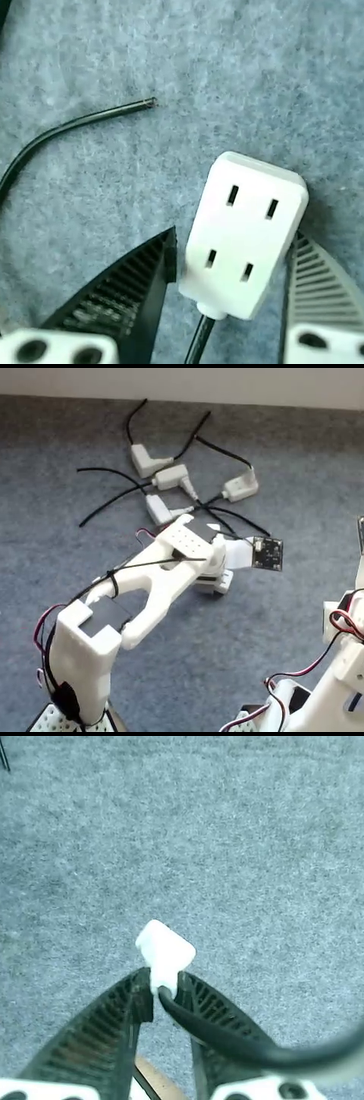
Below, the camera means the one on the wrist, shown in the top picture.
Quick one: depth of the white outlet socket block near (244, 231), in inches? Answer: Approximately 4.1 in.
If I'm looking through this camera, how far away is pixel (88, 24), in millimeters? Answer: Approximately 115 mm.
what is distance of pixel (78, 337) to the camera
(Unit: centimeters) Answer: Approximately 7.4 cm.
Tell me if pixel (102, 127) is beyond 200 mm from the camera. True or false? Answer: False.
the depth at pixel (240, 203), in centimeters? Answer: Approximately 10.3 cm.
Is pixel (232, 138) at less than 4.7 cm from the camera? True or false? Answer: False.
